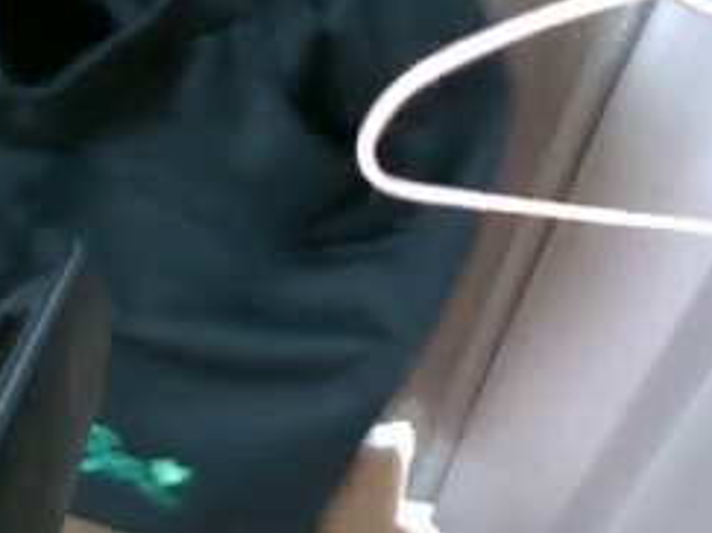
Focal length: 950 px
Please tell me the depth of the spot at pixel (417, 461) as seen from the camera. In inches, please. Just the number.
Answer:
49.3
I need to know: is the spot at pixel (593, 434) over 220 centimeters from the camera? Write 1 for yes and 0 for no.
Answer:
0
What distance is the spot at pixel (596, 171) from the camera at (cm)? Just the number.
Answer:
81.5
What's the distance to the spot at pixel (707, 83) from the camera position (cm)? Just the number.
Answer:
67.5
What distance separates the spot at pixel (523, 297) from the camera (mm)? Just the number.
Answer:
978
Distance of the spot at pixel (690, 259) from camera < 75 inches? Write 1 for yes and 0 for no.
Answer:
1
